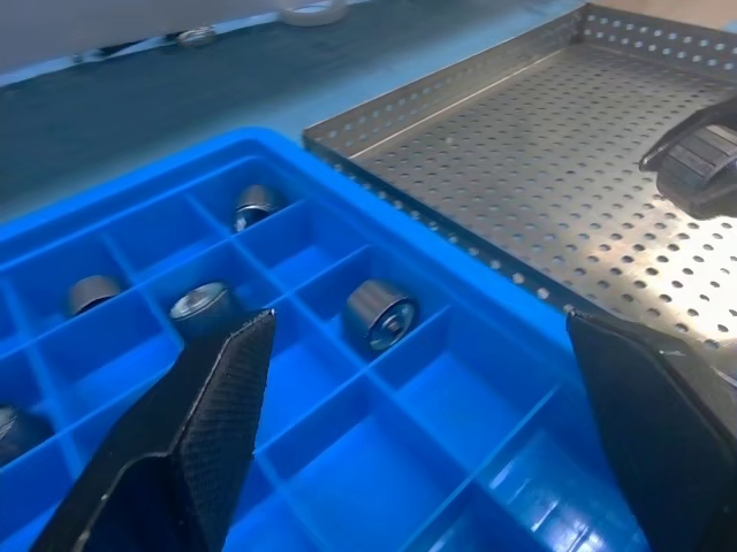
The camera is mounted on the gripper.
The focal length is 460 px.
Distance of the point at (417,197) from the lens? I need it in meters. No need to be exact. Somewhere near 0.33 m.
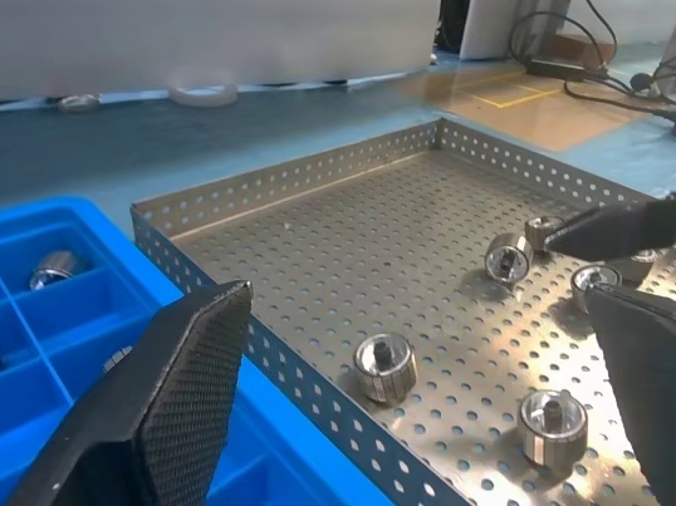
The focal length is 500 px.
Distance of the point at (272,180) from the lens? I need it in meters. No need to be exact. Somewhere near 0.47 m.
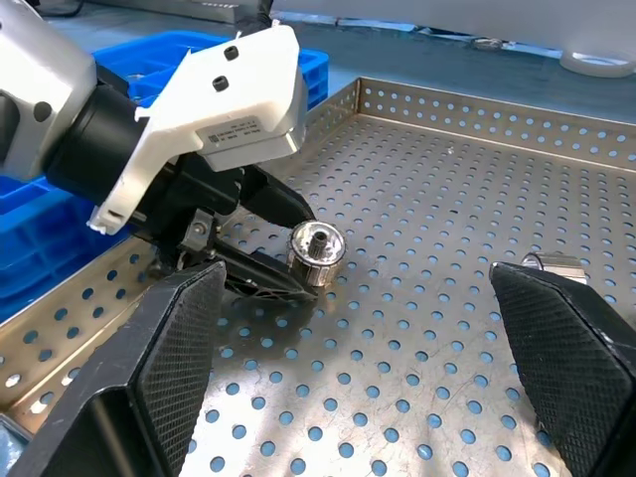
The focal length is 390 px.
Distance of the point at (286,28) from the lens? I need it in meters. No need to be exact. Somewhere near 0.14 m.
